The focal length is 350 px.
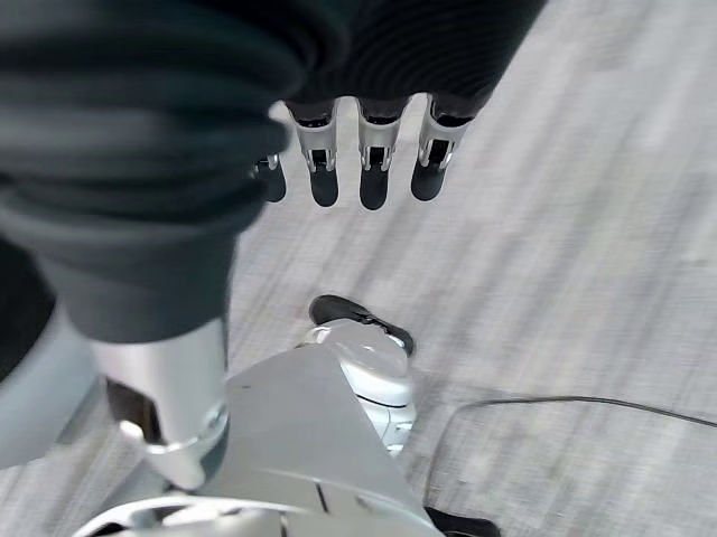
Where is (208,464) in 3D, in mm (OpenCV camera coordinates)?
(-29, 39, 77)

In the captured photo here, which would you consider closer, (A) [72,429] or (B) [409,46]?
(B) [409,46]

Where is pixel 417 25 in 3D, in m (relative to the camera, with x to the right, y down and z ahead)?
(0.015, -0.053, 0.072)

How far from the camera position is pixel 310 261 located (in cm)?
66.6

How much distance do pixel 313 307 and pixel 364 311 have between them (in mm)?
93

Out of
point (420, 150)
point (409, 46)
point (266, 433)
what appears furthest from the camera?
point (420, 150)

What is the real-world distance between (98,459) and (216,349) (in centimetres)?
75.6

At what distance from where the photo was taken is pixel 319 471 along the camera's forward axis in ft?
0.32

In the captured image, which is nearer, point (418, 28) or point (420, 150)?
point (418, 28)

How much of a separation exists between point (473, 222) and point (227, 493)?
63.6cm

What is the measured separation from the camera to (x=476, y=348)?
57.3 cm

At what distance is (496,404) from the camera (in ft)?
1.79

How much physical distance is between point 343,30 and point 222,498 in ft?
0.33

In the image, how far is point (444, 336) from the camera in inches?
22.97

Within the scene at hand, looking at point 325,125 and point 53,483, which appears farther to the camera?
point 53,483

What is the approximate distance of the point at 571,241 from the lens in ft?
1.97

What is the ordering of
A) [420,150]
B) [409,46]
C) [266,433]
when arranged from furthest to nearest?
[420,150]
[266,433]
[409,46]

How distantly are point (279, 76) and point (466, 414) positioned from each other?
0.57 metres

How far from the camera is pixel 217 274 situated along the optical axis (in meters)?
0.06

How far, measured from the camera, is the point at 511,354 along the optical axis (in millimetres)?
567

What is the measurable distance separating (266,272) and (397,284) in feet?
0.83

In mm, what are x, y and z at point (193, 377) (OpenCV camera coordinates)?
(-26, 16, 63)

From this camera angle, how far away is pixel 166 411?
0.209 ft
